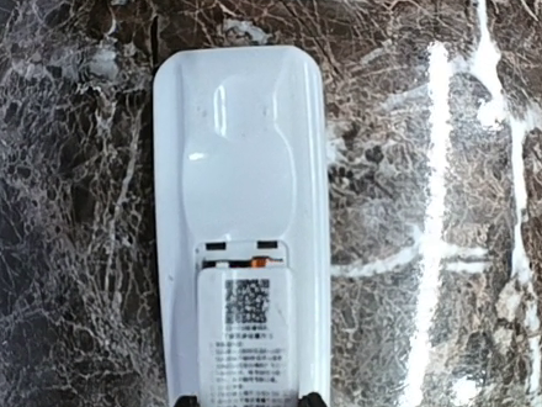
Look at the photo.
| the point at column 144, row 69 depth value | 0.130 m. |
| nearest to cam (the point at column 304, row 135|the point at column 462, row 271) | The point at column 304, row 135. |
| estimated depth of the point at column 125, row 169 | 0.130 m. |
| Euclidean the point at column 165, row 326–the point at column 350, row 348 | 0.060 m. |
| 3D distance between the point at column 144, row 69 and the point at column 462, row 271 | 0.126 m. |
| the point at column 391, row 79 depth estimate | 0.131 m. |
